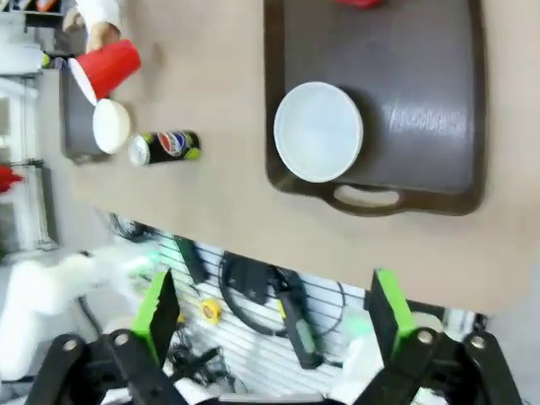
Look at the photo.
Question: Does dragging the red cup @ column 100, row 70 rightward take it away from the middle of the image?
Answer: no

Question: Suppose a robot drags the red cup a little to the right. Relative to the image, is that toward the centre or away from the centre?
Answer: toward the centre

